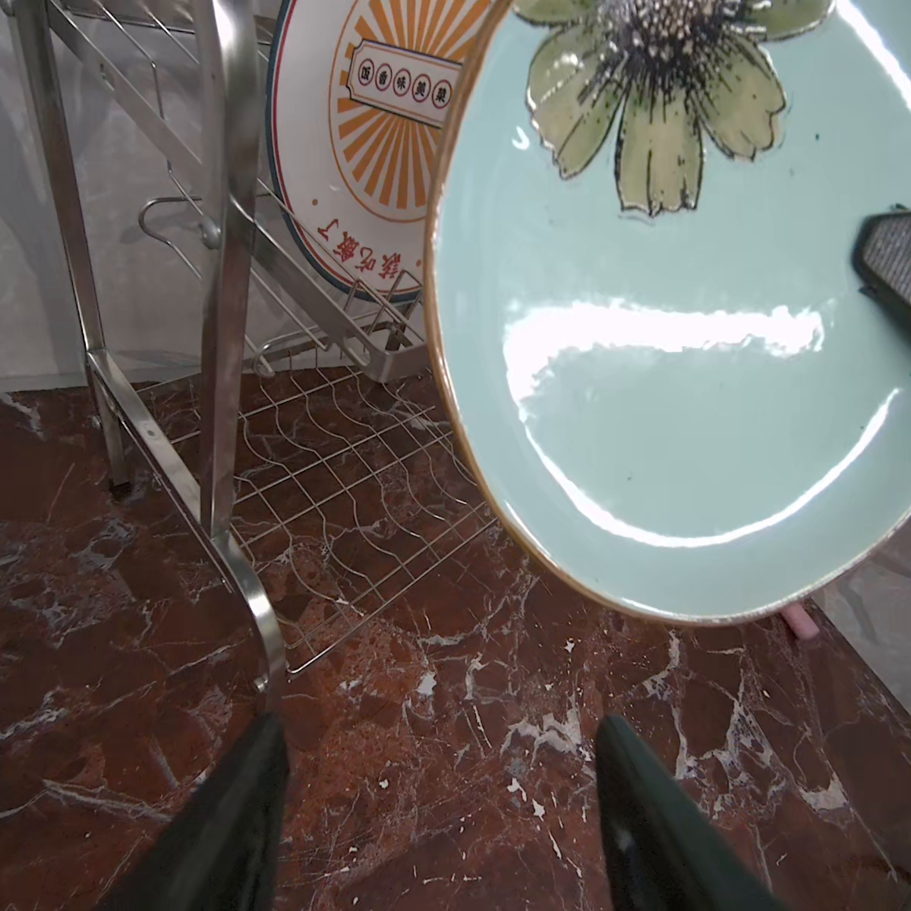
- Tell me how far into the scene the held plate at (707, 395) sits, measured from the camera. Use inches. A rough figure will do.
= 6
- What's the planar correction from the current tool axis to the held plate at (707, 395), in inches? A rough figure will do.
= right: 3; up: 1
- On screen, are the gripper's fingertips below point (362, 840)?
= no
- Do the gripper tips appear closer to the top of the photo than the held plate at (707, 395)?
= no
